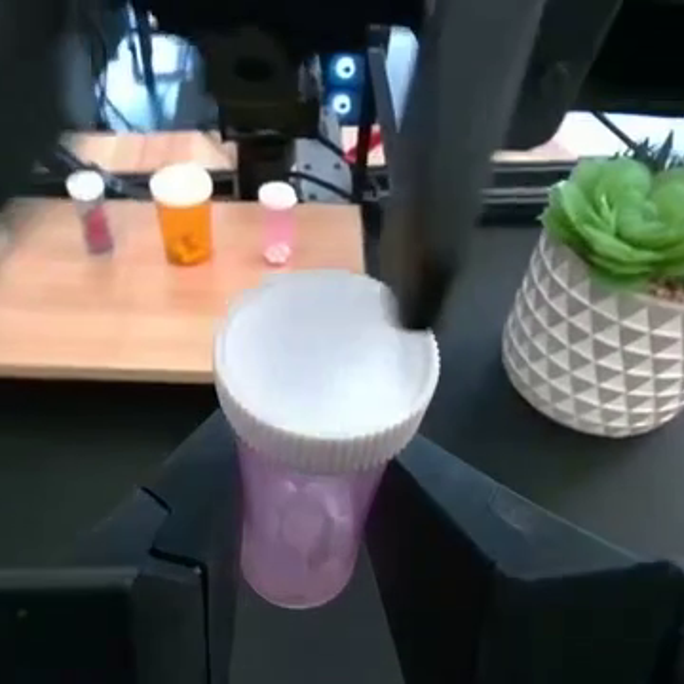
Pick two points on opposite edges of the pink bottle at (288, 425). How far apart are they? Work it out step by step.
Physical size ≈ 2.0 cm
Edge pixels: (219, 394), (384, 469)
Apparent size = √((384 - 219)² + (469 - 394)²) = 181 px
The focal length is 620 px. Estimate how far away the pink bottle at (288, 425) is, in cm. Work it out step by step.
Depth = focal length · physical size / apparent size = 620 · 2.0 / 181 = 6.9 cm
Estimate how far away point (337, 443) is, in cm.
6.4
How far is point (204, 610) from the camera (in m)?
0.064
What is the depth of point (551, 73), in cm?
10.5
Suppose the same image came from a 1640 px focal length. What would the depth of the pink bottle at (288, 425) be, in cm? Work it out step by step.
Depth = focal length · physical size / apparent size = 1640 · 2.0 / 181 = 18.1 cm
